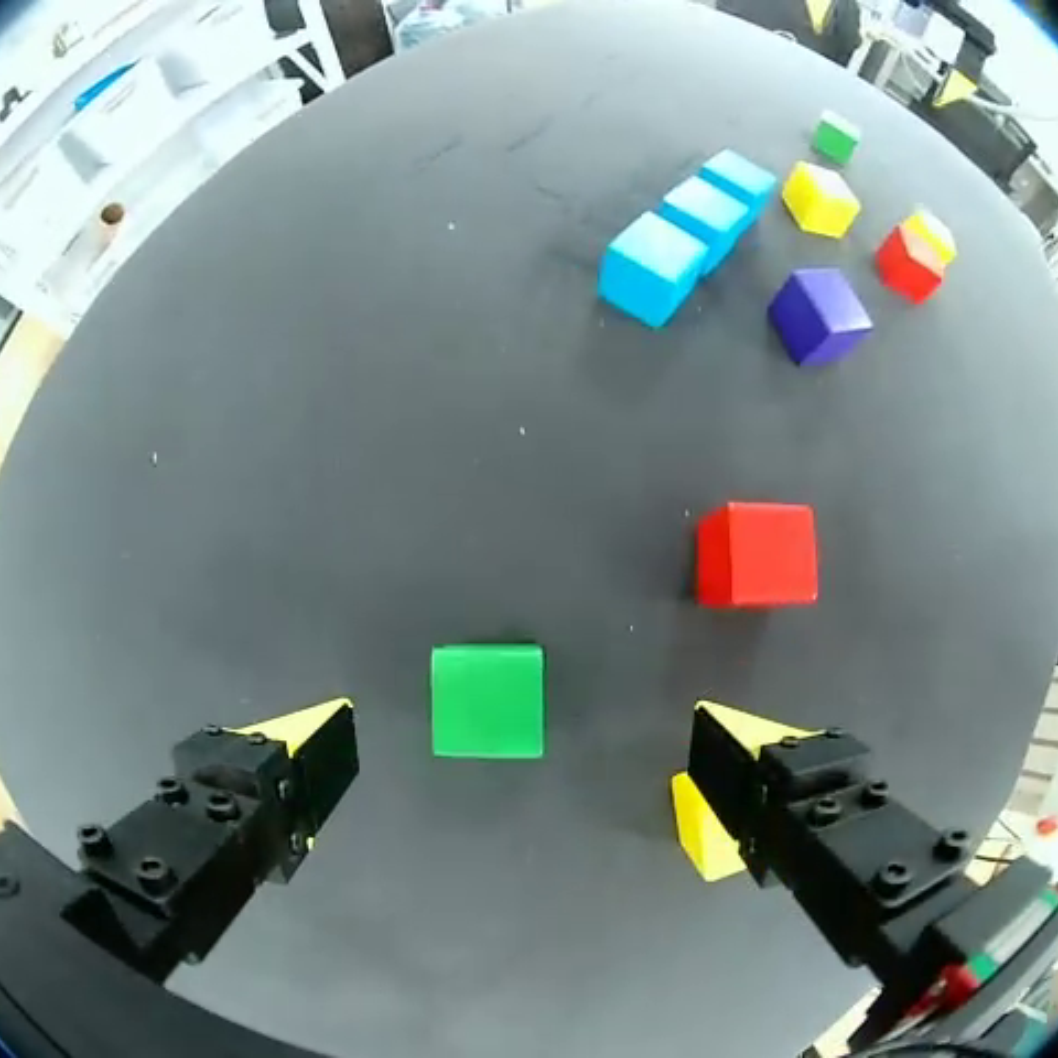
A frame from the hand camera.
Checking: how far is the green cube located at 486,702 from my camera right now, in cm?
about 11.9 centimeters
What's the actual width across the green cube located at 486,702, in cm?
about 3.1 centimeters
